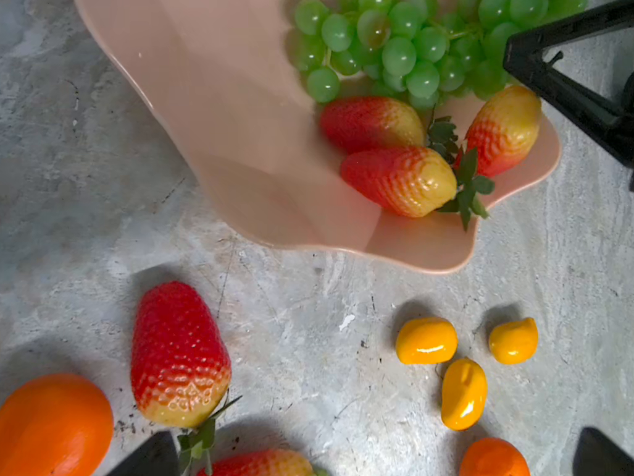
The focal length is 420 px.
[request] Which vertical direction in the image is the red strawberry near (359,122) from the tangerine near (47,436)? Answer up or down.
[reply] up
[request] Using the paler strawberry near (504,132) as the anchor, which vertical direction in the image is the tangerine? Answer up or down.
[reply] down
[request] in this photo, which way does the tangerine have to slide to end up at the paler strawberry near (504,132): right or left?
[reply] right
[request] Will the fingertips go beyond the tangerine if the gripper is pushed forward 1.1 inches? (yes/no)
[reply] No.
